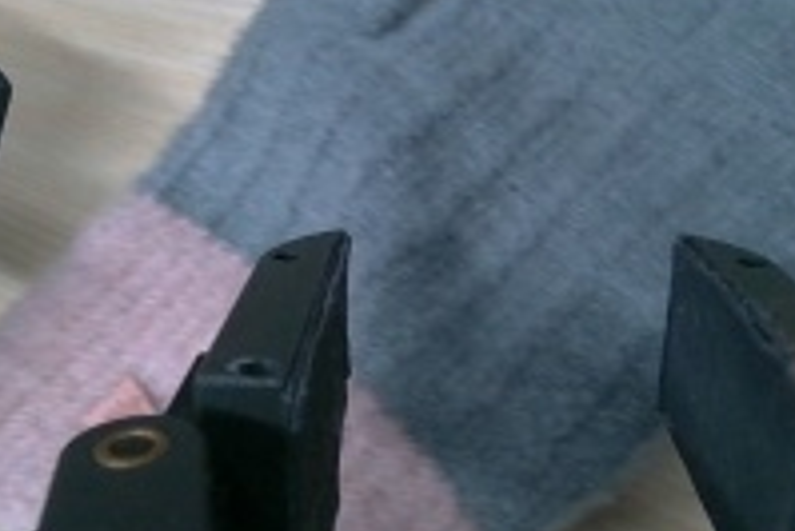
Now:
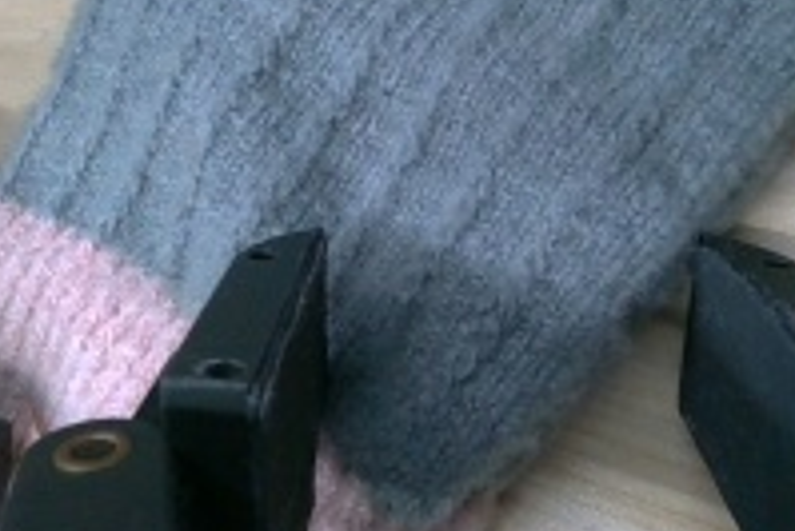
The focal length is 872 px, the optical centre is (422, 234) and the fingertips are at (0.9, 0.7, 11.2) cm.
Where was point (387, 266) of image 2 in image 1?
[494, 332]
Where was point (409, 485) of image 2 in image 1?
[510, 523]
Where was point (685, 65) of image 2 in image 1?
[766, 218]
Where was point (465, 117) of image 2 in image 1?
[578, 225]
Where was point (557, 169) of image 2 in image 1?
[652, 279]
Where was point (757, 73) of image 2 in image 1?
out of view
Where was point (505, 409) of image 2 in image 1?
[592, 468]
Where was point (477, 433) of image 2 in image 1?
[568, 486]
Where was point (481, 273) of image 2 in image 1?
[580, 353]
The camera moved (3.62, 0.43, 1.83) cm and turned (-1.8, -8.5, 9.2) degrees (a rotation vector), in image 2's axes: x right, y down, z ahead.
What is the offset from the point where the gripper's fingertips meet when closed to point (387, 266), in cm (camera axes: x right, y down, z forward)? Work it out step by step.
Match in image 1: (494, 332)
Lens distortion: small
With the camera's turn undone = (494, 332) rotated by (1.8, 8.5, -9.2) degrees = (639, 283)
Parallax in x = 639 - 387 = 252 px
Pixels from centre = 639 - 422 = 217 px
Depth = (focal length * move right - pixels from centre * move ahead) / parallax = (872 * 3.62 - 217 * 1.83) / 252 = (3156.64 - 397.11) / 252 = 2759.53 / 252 = 11.0 cm
Right of the camera = (x - centre x) * depth / focal length = (387 - 422) * 11.0 / 872 = -0.4 cm
Down from the camera = (y - centre y) * depth / focal length = (266 - 234) * 11.0 / 872 = 0.4 cm
Offset = (right, down, depth) - fingertips = (-0.4, 0.4, 11.0) - (0.9, 0.7, 11.2) = (-1.3, -0.3, -0.2) cm
Between the fingers? yes
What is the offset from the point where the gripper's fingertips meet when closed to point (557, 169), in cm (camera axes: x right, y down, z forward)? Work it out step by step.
Match in image 1: (652, 279)
Lens distortion: small
With the camera's turn undone = (652, 279) rotated by (1.8, 8.5, -9.2) degrees = (799, 203)
Parallax in x = 799 - 557 = 242 px
Pixels from centre = 799 - 422 = 377 px
Depth = (focal length * move right - pixels from centre * move ahead) / parallax = (872 * 3.62 - 377 * 1.83) / 242 = (3156.64 - 689.91) / 242 = 2466.73 / 242 = 10.2 cm
Right of the camera = (x - centre x) * depth / focal length = (557 - 422) * 10.2 / 872 = 1.6 cm
Down from the camera = (y - centre y) * depth / focal length = (169 - 234) * 10.2 / 872 = -0.8 cm
Offset = (right, down, depth) - fingertips = (1.6, -0.8, 10.2) - (0.9, 0.7, 11.2) = (0.7, -1.5, -1.0) cm
Between the fingers? maybe
